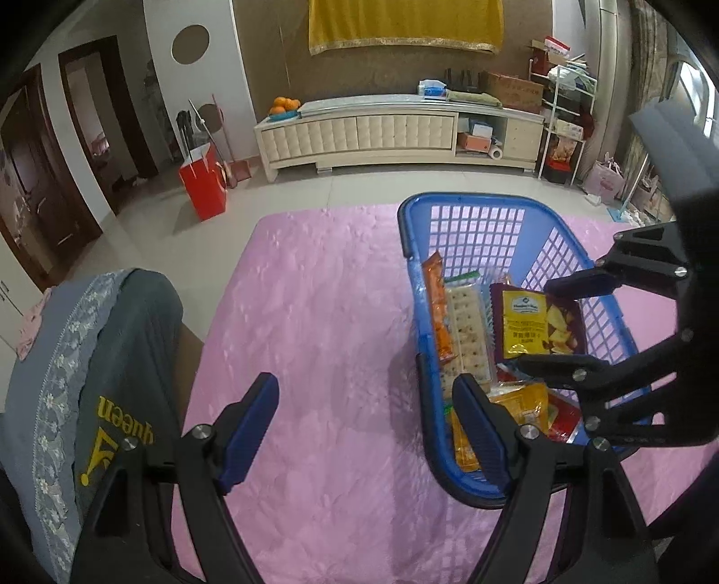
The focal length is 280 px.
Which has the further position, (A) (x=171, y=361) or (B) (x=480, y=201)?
(A) (x=171, y=361)

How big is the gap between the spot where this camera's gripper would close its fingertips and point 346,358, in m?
0.164

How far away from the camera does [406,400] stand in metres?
0.256

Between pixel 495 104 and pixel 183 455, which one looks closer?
pixel 183 455

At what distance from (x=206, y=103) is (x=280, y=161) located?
77.3 centimetres

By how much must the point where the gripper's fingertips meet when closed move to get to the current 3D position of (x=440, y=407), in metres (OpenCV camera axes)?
(0.040, 0.021, 0.002)

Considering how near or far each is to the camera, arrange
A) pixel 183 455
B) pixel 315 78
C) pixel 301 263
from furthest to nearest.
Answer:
pixel 315 78, pixel 301 263, pixel 183 455

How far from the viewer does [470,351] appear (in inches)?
9.00

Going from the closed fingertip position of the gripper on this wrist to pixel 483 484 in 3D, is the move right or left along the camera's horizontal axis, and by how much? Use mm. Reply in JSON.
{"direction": "right", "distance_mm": 58}

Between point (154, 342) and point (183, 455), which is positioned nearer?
point (183, 455)

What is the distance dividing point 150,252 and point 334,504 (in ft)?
5.461

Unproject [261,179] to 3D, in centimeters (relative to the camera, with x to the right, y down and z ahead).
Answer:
(-65.3, -77.6, 155.2)

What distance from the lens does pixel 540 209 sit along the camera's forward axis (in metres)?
0.244

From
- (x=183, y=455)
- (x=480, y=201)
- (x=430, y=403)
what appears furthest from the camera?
(x=480, y=201)

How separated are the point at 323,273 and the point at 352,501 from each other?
0.926 feet

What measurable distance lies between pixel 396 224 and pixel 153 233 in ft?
5.674

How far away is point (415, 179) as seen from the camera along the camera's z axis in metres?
1.374

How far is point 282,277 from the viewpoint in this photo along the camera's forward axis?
37.6cm

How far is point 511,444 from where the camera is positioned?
0.213 feet

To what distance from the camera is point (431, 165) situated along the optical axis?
1.463 metres

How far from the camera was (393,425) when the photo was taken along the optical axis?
0.241 meters

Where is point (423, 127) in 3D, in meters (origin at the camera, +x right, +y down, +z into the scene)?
(0.325, -0.942, 1.260)

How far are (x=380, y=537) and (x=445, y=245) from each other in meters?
0.302

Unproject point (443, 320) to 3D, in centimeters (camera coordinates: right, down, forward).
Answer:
(6.9, 1.7, 23.0)

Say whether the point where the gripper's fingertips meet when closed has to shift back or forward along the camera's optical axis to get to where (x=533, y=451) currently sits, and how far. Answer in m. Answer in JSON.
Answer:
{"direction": "back", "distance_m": 0.072}

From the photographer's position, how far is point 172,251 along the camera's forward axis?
1.202 meters

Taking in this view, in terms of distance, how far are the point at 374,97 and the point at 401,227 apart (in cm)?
152.0
